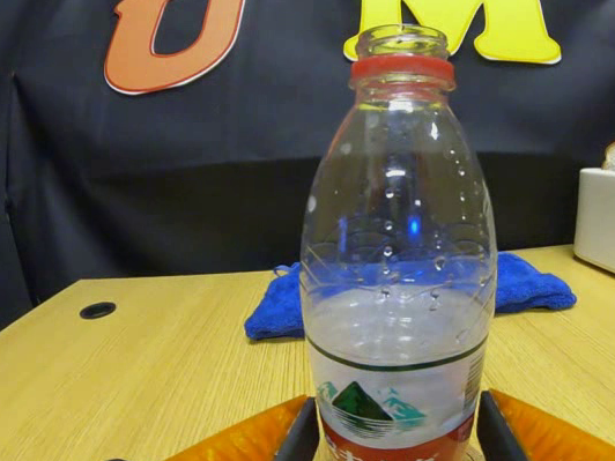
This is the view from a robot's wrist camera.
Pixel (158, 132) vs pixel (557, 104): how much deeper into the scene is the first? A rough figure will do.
10 centimetres
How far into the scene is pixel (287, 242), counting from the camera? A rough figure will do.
52 centimetres
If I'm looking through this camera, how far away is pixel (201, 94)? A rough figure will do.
50 centimetres
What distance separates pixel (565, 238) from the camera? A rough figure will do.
47 centimetres
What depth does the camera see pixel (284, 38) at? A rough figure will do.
47 centimetres
